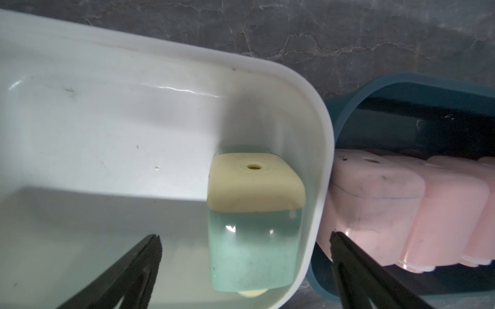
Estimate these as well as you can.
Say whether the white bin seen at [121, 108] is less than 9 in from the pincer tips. Yes.
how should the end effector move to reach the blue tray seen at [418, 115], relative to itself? To get to the blue tray: 7.3 in right, 1.4 in up and 4.7 in forward.
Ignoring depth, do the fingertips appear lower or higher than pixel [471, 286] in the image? The fingertips are higher in the image.
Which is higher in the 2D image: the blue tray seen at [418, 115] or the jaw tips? In the 2D image, the blue tray seen at [418, 115] appears higher than the jaw tips.
